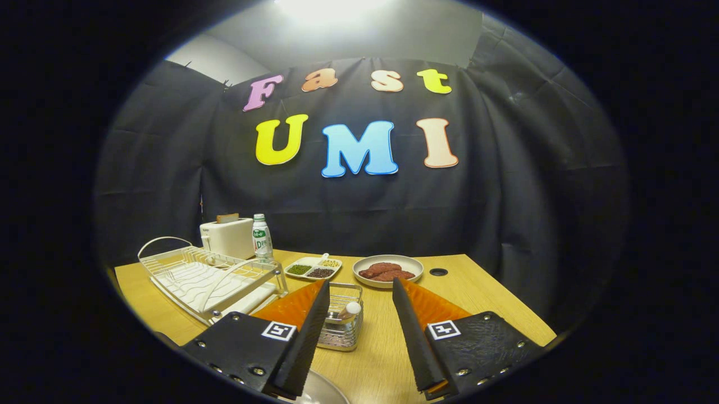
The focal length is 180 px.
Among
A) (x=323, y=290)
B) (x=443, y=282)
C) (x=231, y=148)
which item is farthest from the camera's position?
(x=231, y=148)

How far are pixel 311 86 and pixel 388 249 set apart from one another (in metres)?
1.025

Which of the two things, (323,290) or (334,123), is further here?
(334,123)

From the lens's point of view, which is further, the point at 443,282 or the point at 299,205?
the point at 299,205

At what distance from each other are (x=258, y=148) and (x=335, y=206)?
1.732ft

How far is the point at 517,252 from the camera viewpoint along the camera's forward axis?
547 mm

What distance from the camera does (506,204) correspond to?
2.027ft

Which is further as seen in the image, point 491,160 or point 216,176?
point 216,176

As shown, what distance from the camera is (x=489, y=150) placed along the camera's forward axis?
2.169 ft

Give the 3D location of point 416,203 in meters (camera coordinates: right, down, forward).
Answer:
(0.218, -0.026, 0.753)

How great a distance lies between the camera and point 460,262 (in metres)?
0.517

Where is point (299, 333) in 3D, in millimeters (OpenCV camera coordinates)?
(-32, 70, 66)

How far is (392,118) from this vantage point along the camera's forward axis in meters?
0.740

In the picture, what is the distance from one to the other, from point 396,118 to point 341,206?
0.526 metres

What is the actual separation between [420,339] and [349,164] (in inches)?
30.11

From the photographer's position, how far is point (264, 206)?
792 millimetres

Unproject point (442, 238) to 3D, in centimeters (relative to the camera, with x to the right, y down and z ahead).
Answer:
(34.0, 14.7, 74.7)

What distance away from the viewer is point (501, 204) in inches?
25.47

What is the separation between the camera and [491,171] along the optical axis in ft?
2.179

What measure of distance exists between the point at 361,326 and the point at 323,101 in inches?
39.06

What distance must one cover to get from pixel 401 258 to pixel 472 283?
25.2cm

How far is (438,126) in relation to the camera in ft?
2.357

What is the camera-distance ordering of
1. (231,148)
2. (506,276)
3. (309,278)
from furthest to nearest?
(231,148) → (506,276) → (309,278)
